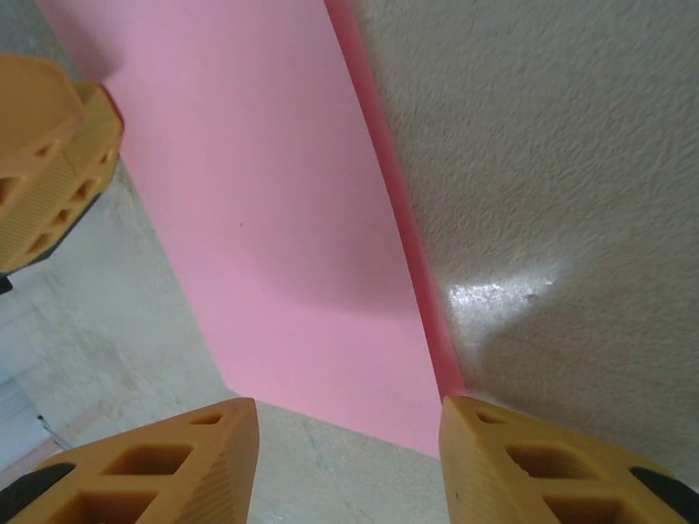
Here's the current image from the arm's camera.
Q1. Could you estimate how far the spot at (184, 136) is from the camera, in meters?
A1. about 0.116 meters

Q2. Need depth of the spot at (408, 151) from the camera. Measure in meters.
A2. about 0.080 meters

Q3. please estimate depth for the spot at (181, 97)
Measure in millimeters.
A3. about 110 millimeters

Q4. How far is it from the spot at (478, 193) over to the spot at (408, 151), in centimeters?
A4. about 1.5 centimeters

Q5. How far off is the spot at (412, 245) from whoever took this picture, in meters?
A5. about 0.090 meters

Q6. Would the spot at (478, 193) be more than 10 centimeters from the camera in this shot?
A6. no

